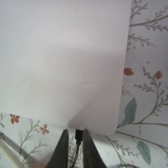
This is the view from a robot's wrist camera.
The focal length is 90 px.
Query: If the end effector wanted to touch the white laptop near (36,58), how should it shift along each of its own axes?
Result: Left 42 mm / up 65 mm / forward 36 mm
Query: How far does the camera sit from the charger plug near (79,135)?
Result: 100 mm
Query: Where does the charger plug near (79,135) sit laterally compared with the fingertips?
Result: Right 3 mm
